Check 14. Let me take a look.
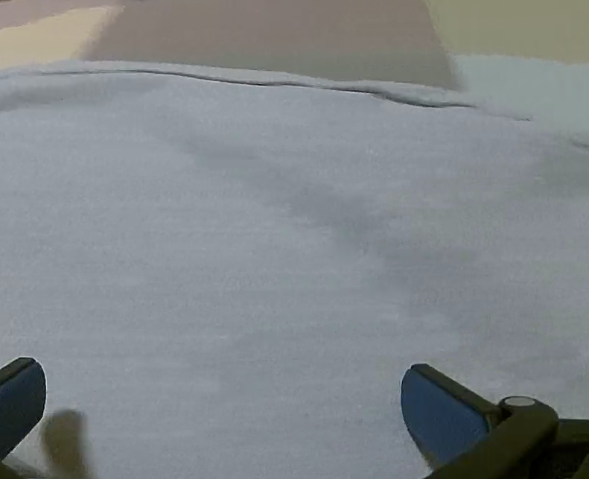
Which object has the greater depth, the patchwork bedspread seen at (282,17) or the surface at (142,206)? patchwork bedspread seen at (282,17)
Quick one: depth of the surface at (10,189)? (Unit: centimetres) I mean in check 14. 25.9
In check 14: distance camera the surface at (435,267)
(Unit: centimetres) 19.9
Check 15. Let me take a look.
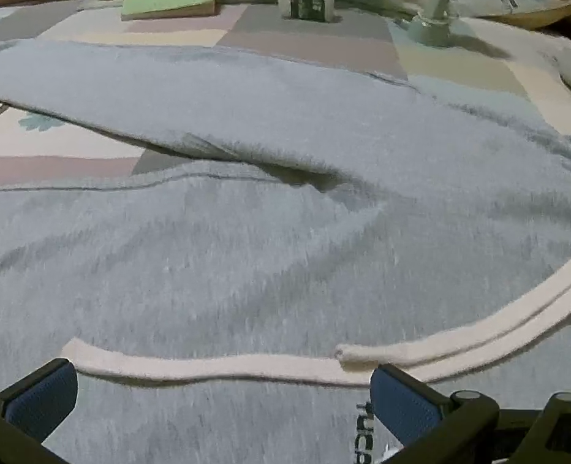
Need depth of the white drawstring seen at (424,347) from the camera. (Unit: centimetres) 22.0
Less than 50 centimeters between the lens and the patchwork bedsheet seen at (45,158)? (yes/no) Yes.
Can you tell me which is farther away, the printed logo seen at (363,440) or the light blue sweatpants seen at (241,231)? light blue sweatpants
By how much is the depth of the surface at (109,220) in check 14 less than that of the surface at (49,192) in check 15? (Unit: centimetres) 7.3
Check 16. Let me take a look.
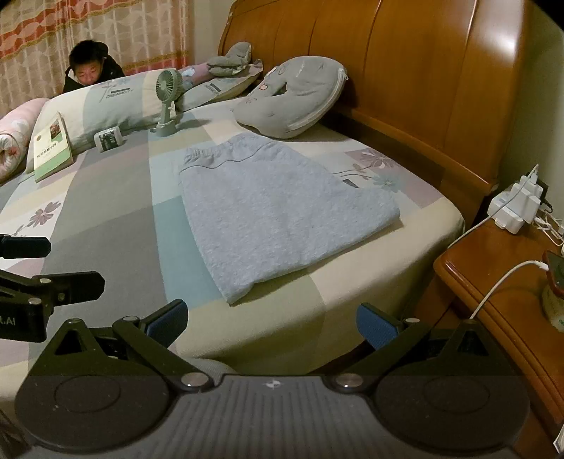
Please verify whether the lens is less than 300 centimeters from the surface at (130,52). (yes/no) Yes.
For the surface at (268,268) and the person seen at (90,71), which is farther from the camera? person seen at (90,71)
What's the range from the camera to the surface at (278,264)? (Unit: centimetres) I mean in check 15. 25.9
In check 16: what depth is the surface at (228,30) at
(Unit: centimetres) 125.7
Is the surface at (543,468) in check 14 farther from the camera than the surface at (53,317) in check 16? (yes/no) No.
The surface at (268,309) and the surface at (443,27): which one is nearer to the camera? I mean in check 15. surface at (268,309)
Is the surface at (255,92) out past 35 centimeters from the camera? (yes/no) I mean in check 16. Yes.
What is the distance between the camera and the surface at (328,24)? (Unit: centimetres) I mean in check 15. 66.1
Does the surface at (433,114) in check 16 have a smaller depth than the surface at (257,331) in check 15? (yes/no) No.
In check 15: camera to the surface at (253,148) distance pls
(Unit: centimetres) 32.9
